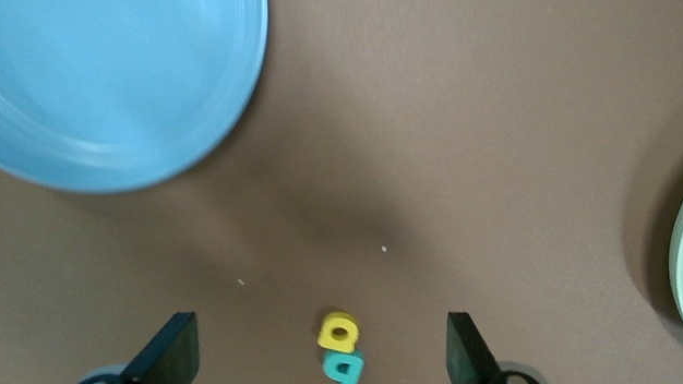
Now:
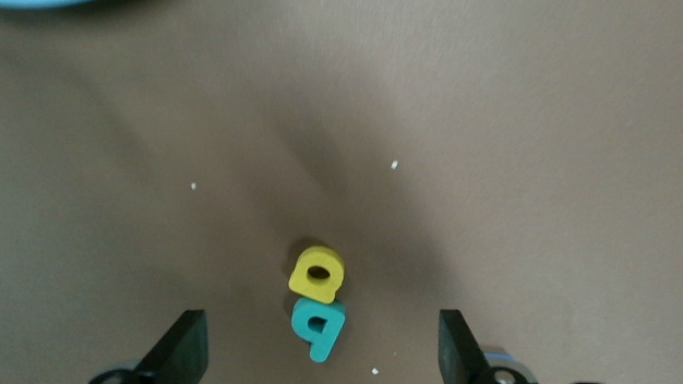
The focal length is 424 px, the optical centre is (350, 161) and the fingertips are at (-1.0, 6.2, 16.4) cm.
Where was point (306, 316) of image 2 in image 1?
[333, 364]
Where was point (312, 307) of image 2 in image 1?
[338, 356]
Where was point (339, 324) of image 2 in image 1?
[360, 366]
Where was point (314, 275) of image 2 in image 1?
[337, 334]
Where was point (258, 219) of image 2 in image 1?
[290, 298]
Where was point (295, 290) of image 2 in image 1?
[323, 346]
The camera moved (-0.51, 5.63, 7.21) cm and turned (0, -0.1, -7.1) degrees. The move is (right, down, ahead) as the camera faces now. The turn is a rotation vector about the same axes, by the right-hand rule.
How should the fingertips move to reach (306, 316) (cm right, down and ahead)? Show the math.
In image 1: (333, 364)
Lens distortion: small
With the camera's turn undone = (333, 364) rotated by (0, 0.1, 7.1) degrees = (309, 360)
Shift in y = 360 - 316 = 44 px
Pixels from centre = 360 - 161 = 199 px
Depth = (focal length × move down - pixels from centre × move ahead) / shift = (424 × 5.63 - 199 × 7.21) / 44 = (2387.12 - 1434.79) / 44 = 952.33 / 44 = 21.6 cm
Right of the camera = (x - centre x) × depth / focal length = (306 - 350) × 21.6 / 424 = -2.2 cm
Down from the camera = (y - centre y) × depth / focal length = (316 - 161) × 21.6 / 424 = 7.9 cm
From the fingertips = (right, down, depth) - fingertips = (-2.2, 7.9, 21.6) - (-1.0, 6.2, 16.4) = (-1.2, 1.7, 5.2) cm
Would closing now pinch that exact spot? no
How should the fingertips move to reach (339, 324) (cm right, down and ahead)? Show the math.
In image 1: (360, 366)
Lens distortion: small
With the camera's turn undone = (360, 366) rotated by (0, 0.1, 7.1) degrees = (335, 366)
Shift in y = 366 - 324 = 42 px
Pixels from centre = 366 - 161 = 205 px
Depth = (focal length × move down - pixels from centre × move ahead) / shift = (424 × 5.63 - 205 × 7.21) / 42 = (2387.12 - 1478.05) / 42 = 909.07 / 42 = 21.6 cm
Right of the camera = (x - centre x) × depth / focal length = (339 - 350) × 21.6 / 424 = -0.6 cm
Down from the camera = (y - centre y) × depth / focal length = (324 - 161) × 21.6 / 424 = 8.3 cm
From the fingertips = (right, down, depth) - fingertips = (-0.6, 8.3, 21.6) - (-1.0, 6.2, 16.4) = (0.4, 2.1, 5.2) cm
Would closing now pinch that exact spot? no
